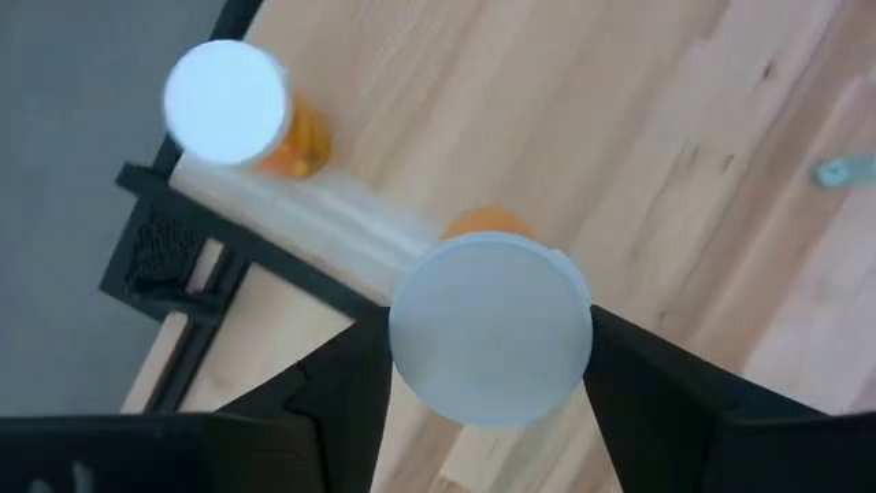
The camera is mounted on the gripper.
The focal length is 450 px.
How wide must the gripper open to fit around the white cap near (226, 100)?
0.046 m.
At what distance from the camera does the white cap near (226, 100) appear?
0.157 m.
